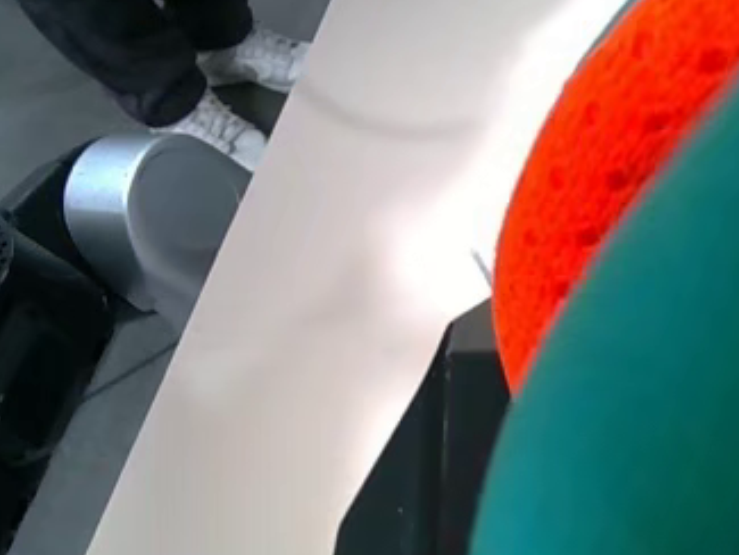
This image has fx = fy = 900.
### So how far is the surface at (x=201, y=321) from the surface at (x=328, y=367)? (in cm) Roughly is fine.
5 cm or so.

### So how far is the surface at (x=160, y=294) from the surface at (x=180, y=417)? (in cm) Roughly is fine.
5 cm or so.

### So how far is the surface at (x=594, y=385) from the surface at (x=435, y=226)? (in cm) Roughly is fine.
20 cm or so.

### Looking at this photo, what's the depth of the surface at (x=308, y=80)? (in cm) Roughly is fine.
Roughly 31 cm from the viewpoint.

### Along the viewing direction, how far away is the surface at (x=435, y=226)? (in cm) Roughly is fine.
The depth is 26 cm.

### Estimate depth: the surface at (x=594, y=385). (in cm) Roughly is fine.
It's 6 cm away.

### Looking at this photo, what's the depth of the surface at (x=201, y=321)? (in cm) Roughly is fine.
Around 27 cm.

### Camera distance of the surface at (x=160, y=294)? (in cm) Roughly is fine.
Estimated at 29 cm.

